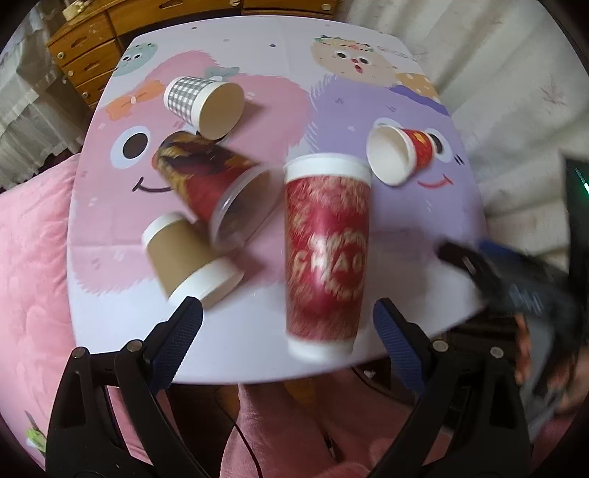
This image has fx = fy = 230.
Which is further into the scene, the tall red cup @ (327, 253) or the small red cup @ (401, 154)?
The small red cup lies farther out.
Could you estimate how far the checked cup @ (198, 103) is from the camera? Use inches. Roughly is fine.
It's about 8 in away.
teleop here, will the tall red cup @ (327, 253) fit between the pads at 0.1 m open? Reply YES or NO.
YES
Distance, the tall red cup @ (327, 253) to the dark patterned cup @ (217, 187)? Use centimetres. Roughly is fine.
They're about 10 cm apart.
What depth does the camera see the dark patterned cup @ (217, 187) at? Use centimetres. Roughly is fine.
Its depth is about 17 cm.
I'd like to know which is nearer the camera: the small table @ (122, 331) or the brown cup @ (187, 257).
That would be the brown cup.
